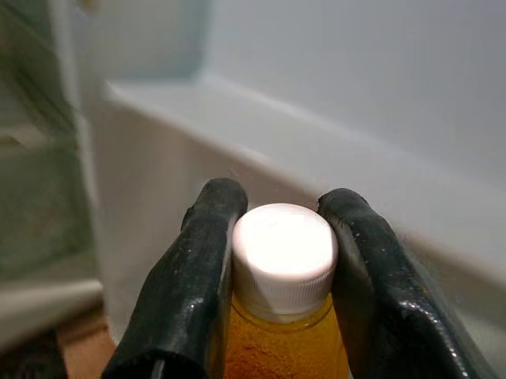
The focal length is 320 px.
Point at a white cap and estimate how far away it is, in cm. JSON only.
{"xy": [283, 242], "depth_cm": 7.6}
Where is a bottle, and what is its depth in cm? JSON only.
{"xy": [283, 331], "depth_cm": 7.9}
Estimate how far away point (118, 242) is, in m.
0.29
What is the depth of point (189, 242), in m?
0.07
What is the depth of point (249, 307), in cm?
7.8
